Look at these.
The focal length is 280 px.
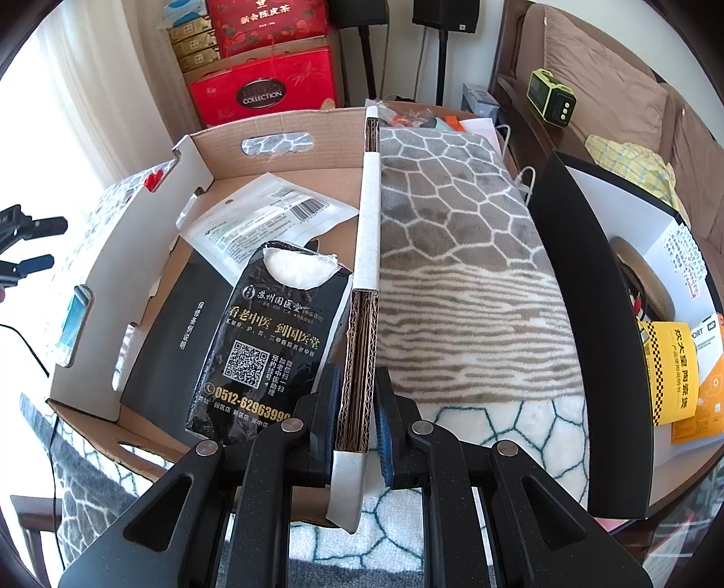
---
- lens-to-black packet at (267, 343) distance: 116 millimetres
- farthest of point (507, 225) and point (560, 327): point (507, 225)
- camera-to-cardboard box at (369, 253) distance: 103 millimetres
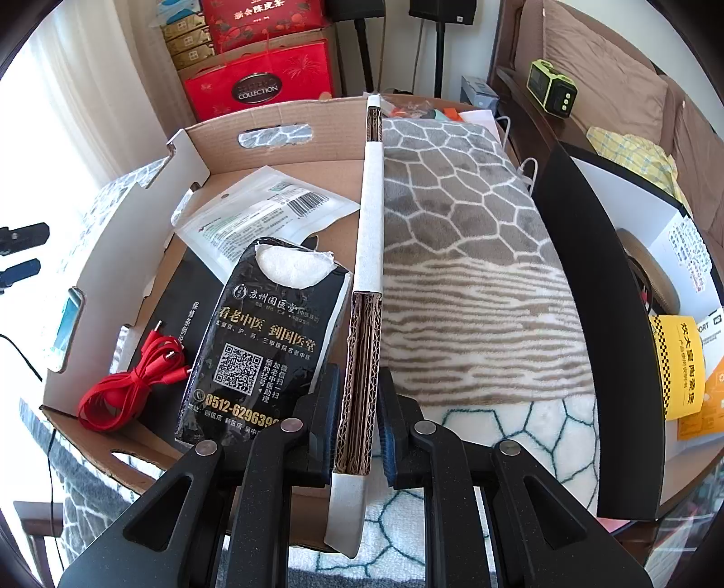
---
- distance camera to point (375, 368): 90 millimetres
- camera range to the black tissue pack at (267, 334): 110 millimetres
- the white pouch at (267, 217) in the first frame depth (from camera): 177 millimetres
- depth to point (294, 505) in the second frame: 102 millimetres
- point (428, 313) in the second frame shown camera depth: 150 millimetres
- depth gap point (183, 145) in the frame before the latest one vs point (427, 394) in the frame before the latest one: 50 millimetres
